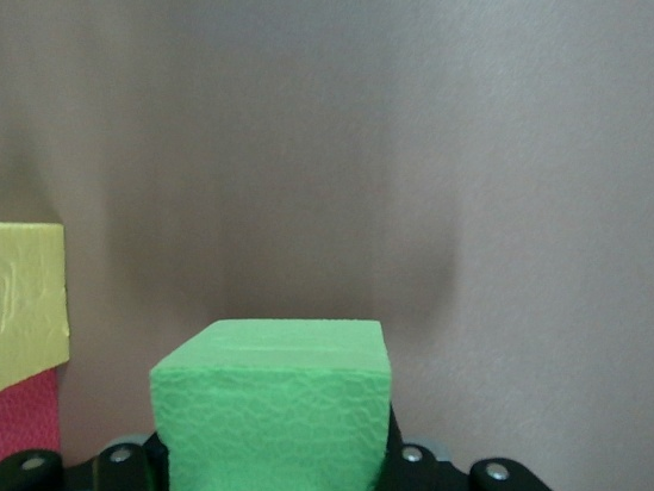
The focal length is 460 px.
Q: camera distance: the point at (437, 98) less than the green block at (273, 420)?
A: No.
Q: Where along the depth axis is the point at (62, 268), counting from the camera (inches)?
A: 8.1in.
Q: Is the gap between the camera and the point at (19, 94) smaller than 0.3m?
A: Yes.
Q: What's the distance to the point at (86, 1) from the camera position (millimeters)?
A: 196mm.
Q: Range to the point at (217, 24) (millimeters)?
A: 189mm.
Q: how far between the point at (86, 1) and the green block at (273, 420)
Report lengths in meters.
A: 0.192m.
